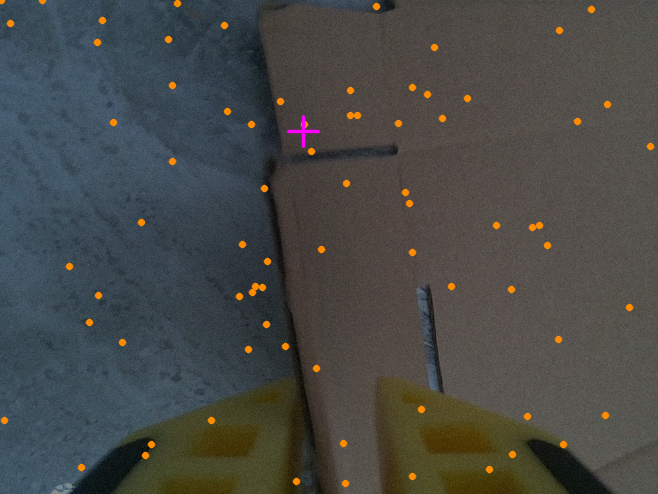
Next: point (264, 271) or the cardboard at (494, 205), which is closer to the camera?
Of the cardboard at (494, 205) and point (264, 271), the one nearer the lens is point (264, 271).
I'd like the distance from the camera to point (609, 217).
Looking through the camera, point (609, 217) is about 8.4 in away.
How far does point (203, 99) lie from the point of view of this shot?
Looking through the camera, point (203, 99) is about 4.6 in away.
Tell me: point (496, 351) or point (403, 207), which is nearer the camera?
Between point (496, 351) and point (403, 207), the one more in the foreground is point (403, 207).
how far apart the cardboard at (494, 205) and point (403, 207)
As the crow flies, the cardboard at (494, 205) to point (403, 207) is 1.9 in.
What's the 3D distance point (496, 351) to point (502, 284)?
As the crow flies, point (496, 351) to point (502, 284) is 1.2 in.
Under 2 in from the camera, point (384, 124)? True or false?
false
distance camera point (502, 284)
Seen from the camera, point (502, 284) lies at a depth of 7.1 in.
